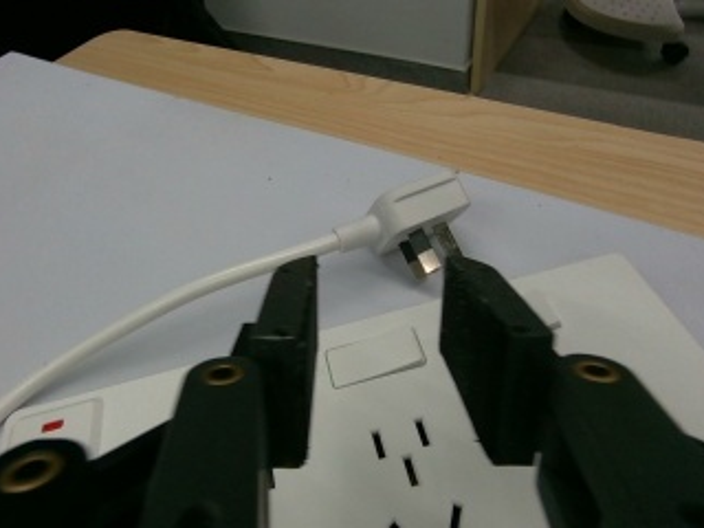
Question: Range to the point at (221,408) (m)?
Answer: 0.063 m

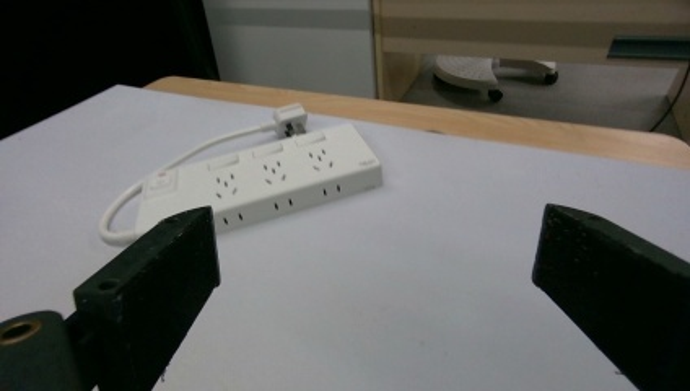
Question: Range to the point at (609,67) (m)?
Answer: 1.858 m

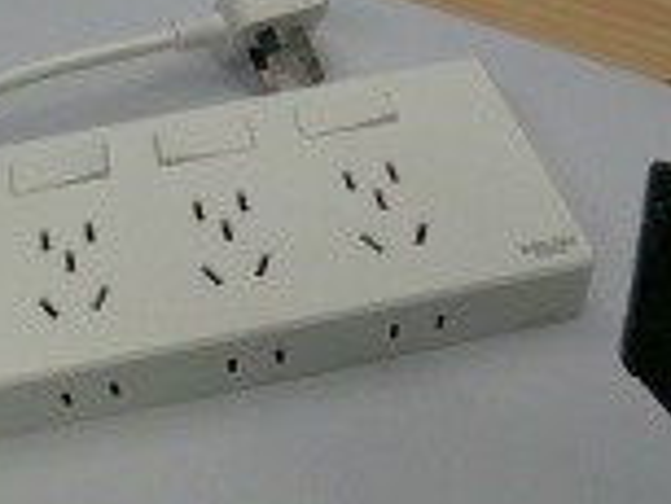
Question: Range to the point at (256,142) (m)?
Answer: 0.284 m

